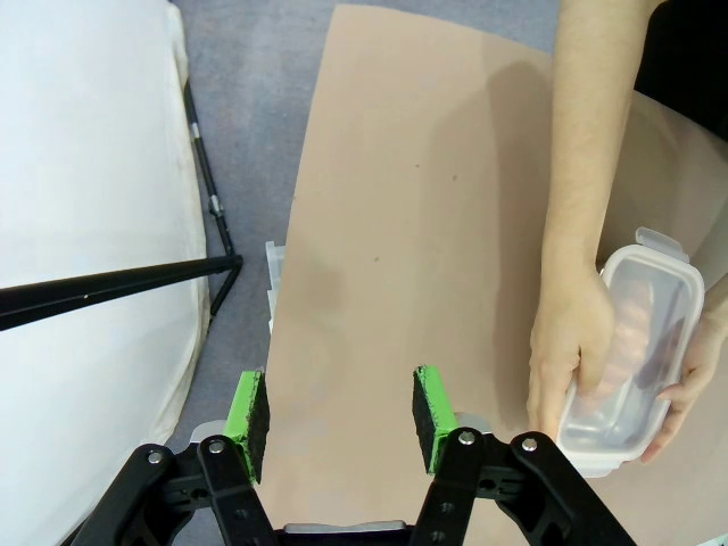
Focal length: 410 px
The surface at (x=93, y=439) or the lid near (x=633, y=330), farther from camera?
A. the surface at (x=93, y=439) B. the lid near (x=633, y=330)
A. the surface at (x=93, y=439)
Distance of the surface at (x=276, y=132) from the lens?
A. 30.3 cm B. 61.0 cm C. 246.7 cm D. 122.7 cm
D. 122.7 cm
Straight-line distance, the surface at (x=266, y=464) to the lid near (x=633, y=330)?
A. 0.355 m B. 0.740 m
A. 0.355 m
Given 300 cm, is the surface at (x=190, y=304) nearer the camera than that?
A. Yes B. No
A. Yes
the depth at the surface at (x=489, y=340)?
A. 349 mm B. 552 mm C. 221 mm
A. 349 mm
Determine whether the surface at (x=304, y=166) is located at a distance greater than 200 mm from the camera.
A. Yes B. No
A. Yes
